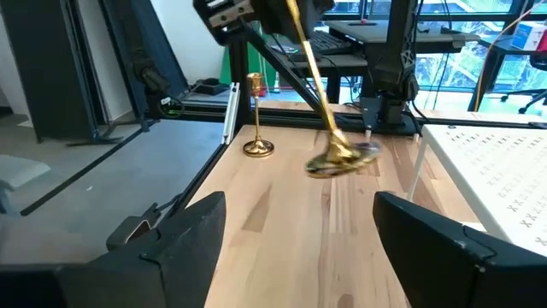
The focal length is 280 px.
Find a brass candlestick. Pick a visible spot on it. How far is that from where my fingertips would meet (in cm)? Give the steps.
Where the fingertips would meet: at (305, 201), depth ≈ 10.9 cm
Brass candlestick: at (257, 148), depth ≈ 59.0 cm
Ahead = object depth - fingertip depth = 59.0 - 10.9 = 48.1 cm
Right of the fingertips ≈ -5.5 cm
Down from the fingertips ≈ -3.1 cm
Distance = sqrt(ahead^2 + right^2 + down^2) = sqrt(48.1^2 + (-5.5)^2 + (-3.1)^2) = 48.5 cm
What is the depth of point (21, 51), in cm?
222.5
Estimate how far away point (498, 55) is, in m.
2.083
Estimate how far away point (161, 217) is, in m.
0.405
